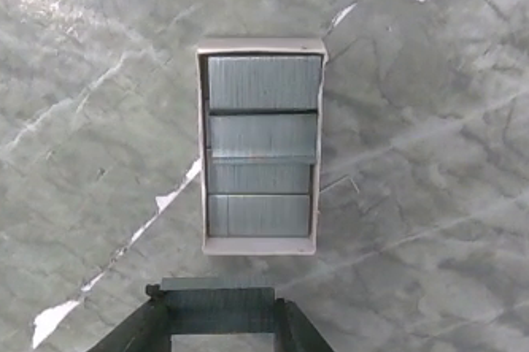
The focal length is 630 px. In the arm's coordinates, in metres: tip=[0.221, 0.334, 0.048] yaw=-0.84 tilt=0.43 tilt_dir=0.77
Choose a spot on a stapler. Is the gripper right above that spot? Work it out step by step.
Stapler: pixel (262, 145)
Going straight down, the gripper lands at: (219, 313)
Offset right in the picture ≈ 0.010 m
Offset up in the picture ≈ 0.032 m
Picture right, in the arm's axes = (cos(yaw), sin(yaw)) = (cos(-0.84), sin(-0.84)) = (0.667, -0.745)
Picture up, in the arm's axes = (-sin(yaw), cos(yaw)) = (0.745, 0.667)
Move = offset right × picture right + offset up × picture up = 0.010 × (0.667, -0.745) + 0.032 × (0.745, 0.667) = (0.031, 0.014) m
Goal = tip + move = (0.221, 0.334) + (0.031, 0.014) = (0.252, 0.348) m
Distance to move = √(0.031² + 0.014²) = 0.034 m
Lined up (within 0.02 m)? 0.034 ≥ 0.02, so no
